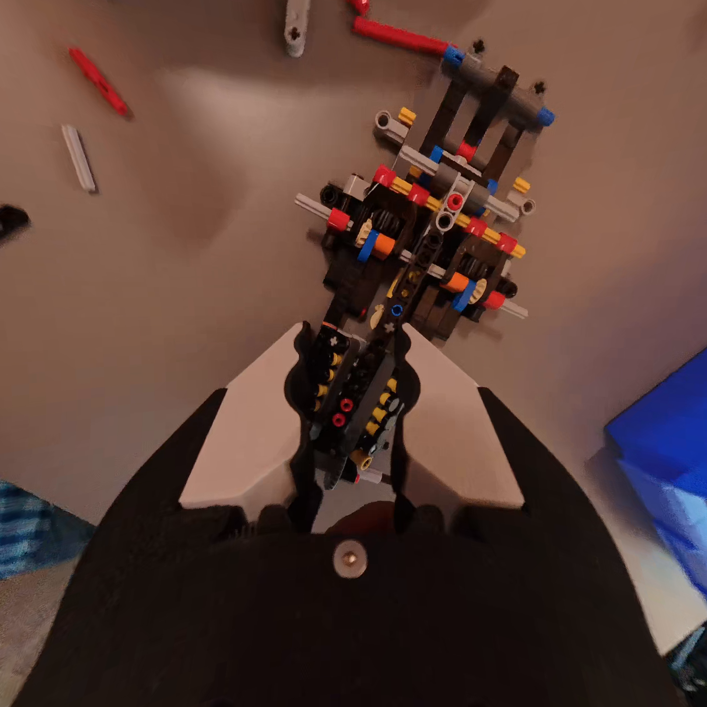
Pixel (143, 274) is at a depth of 14.1 centimeters.
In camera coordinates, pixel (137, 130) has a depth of 12.8 centimeters.
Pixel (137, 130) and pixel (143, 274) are 6.1 centimeters apart.
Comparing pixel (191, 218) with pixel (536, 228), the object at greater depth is pixel (536, 228).
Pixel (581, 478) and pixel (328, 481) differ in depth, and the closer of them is pixel (328, 481).
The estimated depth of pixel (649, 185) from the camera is 16.4 centimeters.
